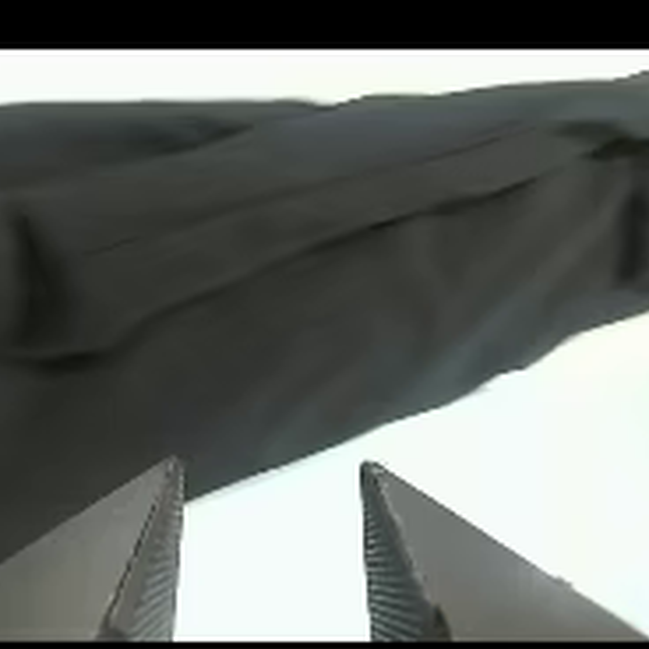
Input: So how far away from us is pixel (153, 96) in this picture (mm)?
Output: 305mm
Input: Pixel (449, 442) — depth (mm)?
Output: 445mm
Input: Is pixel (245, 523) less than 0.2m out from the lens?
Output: no
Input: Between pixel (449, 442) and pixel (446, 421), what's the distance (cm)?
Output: 1.2cm
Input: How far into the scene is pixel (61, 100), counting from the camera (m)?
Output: 0.281m
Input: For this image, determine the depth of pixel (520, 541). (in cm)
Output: 50.4cm
